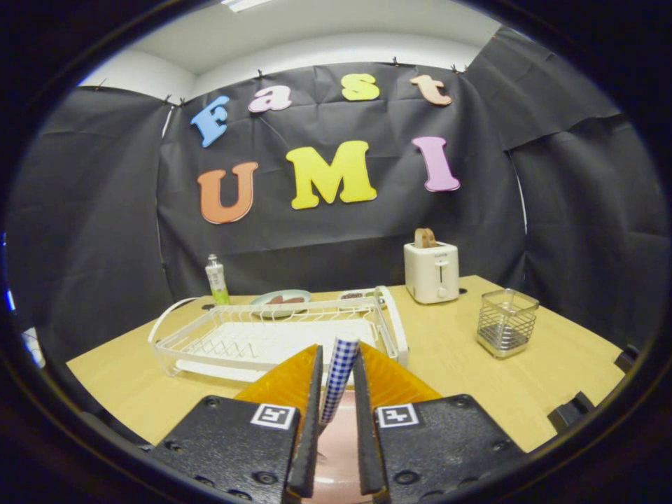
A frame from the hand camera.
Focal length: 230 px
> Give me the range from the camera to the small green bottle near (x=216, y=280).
About 62.5 centimetres.
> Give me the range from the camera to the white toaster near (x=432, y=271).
About 53.5 centimetres.
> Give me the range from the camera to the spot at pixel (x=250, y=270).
About 88.6 centimetres.
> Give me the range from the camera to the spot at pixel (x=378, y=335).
About 40.9 centimetres.
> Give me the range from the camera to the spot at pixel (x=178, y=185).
About 86.7 centimetres.
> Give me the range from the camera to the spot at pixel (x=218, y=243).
About 88.3 centimetres.
